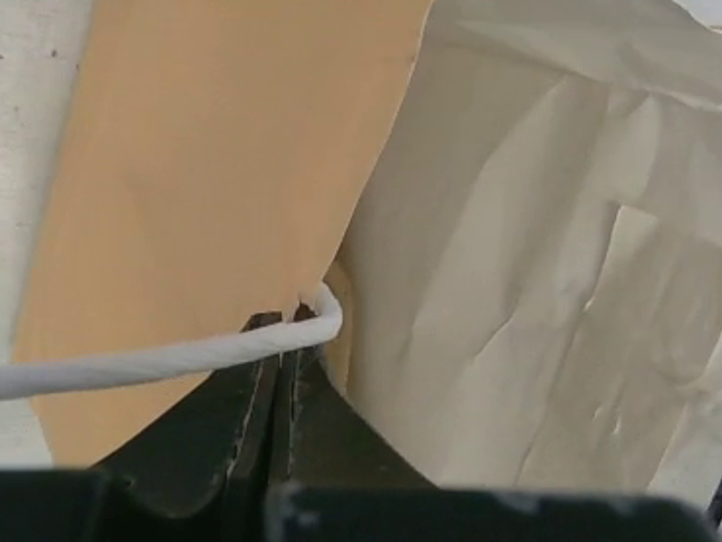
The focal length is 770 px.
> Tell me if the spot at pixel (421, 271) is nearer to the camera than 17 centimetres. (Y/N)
N
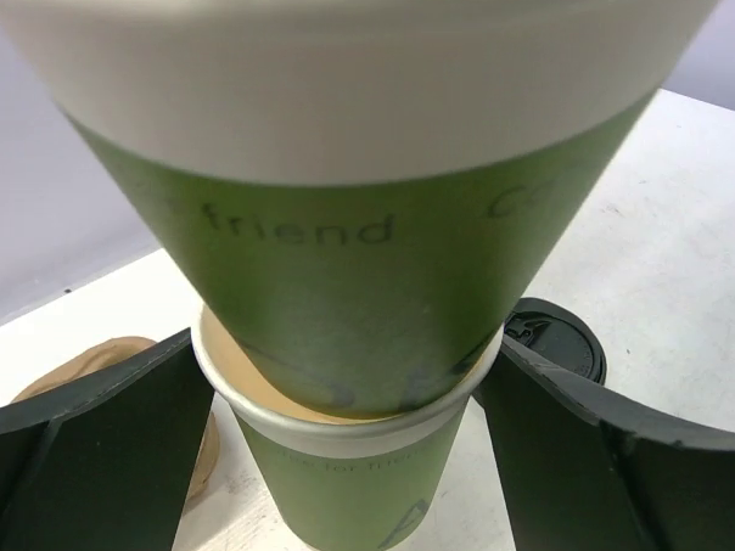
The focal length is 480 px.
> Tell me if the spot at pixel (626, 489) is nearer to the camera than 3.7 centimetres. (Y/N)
N
